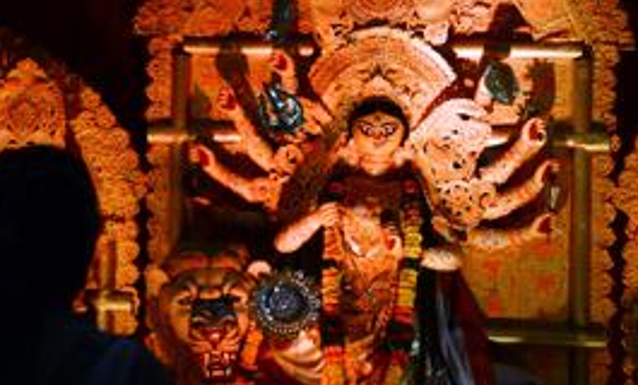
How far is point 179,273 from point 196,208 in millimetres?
299

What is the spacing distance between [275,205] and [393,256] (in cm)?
53

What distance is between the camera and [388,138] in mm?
7144

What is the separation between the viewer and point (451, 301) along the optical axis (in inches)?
281

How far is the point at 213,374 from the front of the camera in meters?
7.08

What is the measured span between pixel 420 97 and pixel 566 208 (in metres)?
0.68

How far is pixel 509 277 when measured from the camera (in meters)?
7.32

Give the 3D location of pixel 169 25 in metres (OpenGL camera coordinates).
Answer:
(-0.56, 0.63, -7.42)

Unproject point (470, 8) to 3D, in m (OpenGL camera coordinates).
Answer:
(0.57, 0.69, -7.45)

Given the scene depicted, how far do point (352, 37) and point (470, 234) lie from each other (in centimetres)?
86

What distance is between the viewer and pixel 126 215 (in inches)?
291

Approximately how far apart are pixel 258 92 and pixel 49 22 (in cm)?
109

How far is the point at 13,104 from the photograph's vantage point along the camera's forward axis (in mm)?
7368

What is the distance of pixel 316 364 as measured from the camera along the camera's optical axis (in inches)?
280

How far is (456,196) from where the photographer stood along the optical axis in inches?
284

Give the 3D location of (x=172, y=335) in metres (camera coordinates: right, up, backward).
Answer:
(-0.53, -0.52, -7.17)

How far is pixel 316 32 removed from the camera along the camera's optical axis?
7.42 metres

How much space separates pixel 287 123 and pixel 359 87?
31cm
